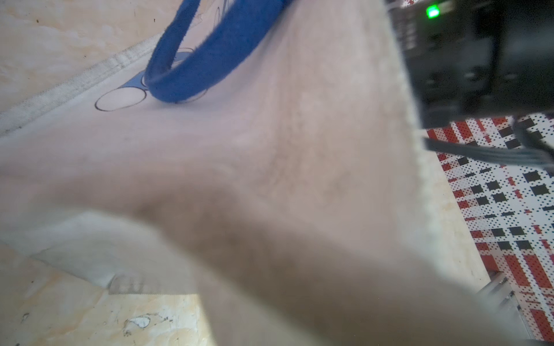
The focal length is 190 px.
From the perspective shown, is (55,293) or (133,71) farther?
(133,71)

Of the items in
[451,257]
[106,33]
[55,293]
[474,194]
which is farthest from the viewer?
[474,194]

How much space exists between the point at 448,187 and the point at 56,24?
2.706 ft

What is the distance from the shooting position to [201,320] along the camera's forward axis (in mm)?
213

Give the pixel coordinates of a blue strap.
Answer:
(210, 50)

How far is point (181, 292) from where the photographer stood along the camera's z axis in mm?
209

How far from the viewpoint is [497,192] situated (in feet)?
1.661

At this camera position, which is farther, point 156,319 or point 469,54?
point 156,319

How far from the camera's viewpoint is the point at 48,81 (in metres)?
0.222

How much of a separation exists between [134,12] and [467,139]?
814 mm

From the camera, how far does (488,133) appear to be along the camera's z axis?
1.688 ft

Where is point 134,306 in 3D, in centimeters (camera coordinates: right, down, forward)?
(-14.4, 12.7, 19.4)

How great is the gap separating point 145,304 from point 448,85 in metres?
0.287

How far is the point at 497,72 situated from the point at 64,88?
372mm

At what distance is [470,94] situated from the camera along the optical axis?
80mm

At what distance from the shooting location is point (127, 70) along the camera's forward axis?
0.265m

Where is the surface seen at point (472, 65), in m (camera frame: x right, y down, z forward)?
(0.078, -0.039, 0.078)

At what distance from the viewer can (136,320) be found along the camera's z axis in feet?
0.627
